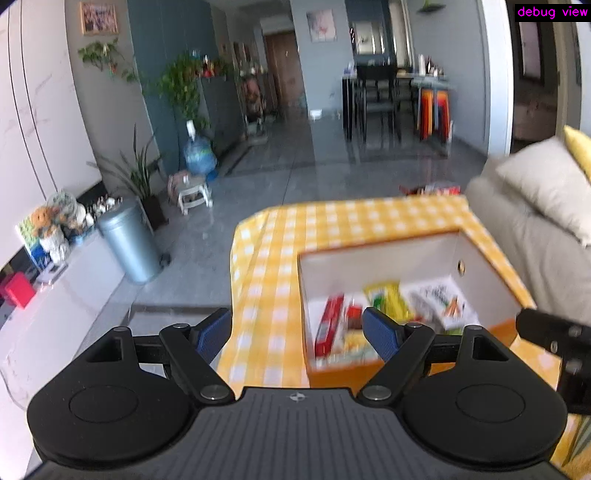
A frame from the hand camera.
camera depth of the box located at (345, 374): 0.27 m
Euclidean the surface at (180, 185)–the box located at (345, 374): 1.96 m
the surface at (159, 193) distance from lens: 2.17 m
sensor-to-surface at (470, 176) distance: 1.83 m
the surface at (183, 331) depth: 0.09 m
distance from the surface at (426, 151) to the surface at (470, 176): 0.67 m
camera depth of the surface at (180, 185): 1.89 m
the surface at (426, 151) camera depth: 2.37 m
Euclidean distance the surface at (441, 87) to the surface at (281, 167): 1.82 m
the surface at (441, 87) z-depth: 2.12 m
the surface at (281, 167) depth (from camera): 2.42 m
